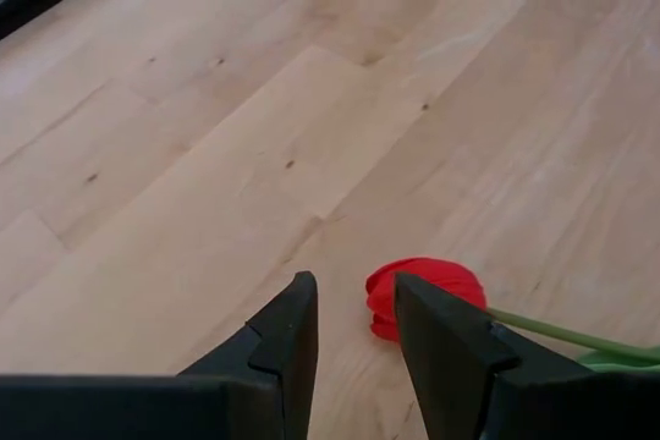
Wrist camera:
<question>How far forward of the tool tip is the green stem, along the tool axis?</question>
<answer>45 millimeters</answer>
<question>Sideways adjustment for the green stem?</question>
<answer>right by 84 millimeters</answer>
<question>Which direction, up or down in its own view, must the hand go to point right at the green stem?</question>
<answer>down</answer>
